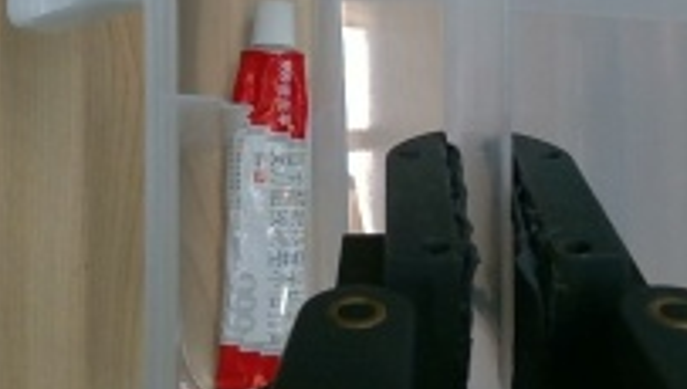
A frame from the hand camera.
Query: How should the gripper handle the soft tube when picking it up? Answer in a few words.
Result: Gently, without squeezing hard
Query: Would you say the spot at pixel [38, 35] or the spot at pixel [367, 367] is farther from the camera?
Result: The spot at pixel [38, 35], it's more distant.
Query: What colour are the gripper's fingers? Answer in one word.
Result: Black
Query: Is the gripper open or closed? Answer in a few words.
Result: Open, with a narrow gap
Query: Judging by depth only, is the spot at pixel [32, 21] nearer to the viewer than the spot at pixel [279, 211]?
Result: Yep.
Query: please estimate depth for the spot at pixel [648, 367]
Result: It's roughly 0.061 meters from the lens.
